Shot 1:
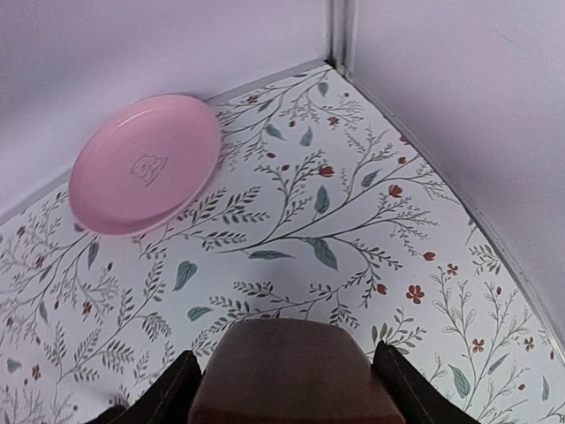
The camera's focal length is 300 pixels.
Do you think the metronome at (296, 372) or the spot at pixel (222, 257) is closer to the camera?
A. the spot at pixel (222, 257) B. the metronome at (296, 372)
B

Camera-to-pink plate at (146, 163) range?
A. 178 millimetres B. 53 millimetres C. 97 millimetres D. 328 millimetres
D

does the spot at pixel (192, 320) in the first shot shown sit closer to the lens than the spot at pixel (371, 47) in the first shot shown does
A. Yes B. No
A

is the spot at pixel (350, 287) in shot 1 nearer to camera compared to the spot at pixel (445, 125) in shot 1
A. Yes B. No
A

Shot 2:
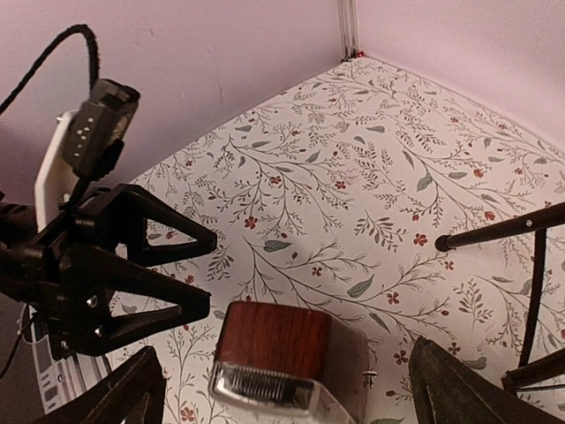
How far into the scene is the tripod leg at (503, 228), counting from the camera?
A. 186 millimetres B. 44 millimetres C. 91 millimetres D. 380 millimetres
A

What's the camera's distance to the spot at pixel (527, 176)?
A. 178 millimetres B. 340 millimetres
B

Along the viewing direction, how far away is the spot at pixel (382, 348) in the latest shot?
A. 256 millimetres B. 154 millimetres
A

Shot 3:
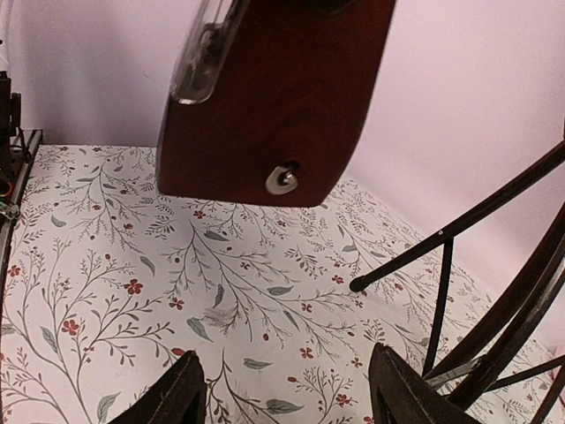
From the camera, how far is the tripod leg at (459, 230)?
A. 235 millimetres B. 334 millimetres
A

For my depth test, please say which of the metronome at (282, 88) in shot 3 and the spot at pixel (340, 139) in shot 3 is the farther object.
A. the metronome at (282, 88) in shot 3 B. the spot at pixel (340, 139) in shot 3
B

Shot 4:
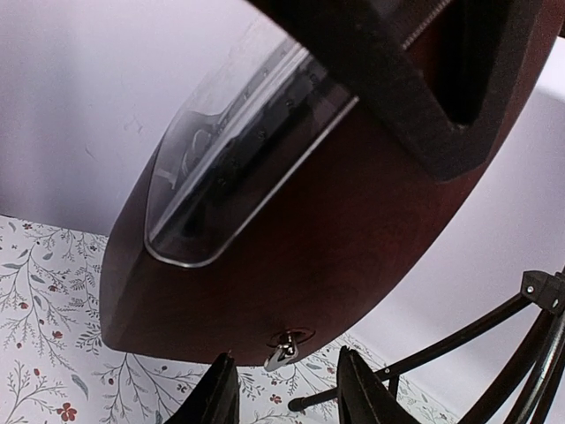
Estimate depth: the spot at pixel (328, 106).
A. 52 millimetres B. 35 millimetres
A

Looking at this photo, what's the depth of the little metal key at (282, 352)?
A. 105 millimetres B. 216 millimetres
A

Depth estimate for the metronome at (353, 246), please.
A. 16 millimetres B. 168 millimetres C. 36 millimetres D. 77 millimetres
D

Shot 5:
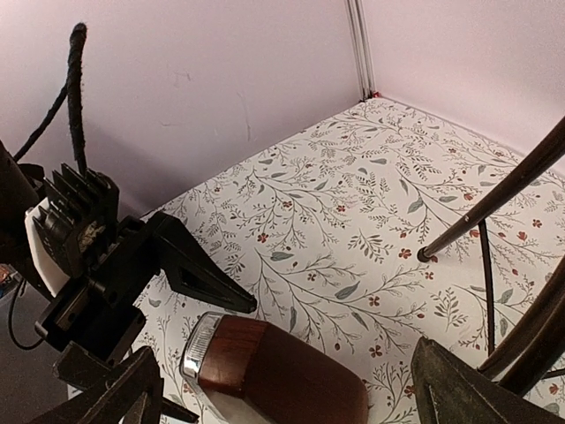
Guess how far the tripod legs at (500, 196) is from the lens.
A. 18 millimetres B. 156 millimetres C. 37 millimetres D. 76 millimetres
B

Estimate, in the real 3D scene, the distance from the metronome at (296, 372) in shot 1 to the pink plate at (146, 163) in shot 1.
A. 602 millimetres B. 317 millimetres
B

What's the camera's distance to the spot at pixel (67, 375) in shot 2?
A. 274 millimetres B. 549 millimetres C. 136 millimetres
A

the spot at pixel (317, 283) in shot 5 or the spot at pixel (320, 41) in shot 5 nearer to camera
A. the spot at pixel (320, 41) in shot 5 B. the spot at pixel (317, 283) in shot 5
B

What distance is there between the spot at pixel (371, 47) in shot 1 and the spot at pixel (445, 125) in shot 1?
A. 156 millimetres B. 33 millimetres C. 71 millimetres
A

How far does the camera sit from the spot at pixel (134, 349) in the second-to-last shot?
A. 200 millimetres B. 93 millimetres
B

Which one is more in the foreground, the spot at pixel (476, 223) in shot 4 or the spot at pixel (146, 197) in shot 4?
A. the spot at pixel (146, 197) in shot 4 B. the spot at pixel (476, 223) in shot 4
A

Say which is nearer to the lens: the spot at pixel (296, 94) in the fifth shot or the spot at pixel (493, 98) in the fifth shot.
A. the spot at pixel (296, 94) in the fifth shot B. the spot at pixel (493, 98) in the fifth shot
B

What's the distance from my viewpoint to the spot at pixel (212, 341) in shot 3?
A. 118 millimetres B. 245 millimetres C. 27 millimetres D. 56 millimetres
B

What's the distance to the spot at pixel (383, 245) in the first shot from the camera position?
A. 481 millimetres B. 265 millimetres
B

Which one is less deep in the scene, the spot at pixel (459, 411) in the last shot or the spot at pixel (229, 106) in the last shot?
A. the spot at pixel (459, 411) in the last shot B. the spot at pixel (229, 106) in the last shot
A

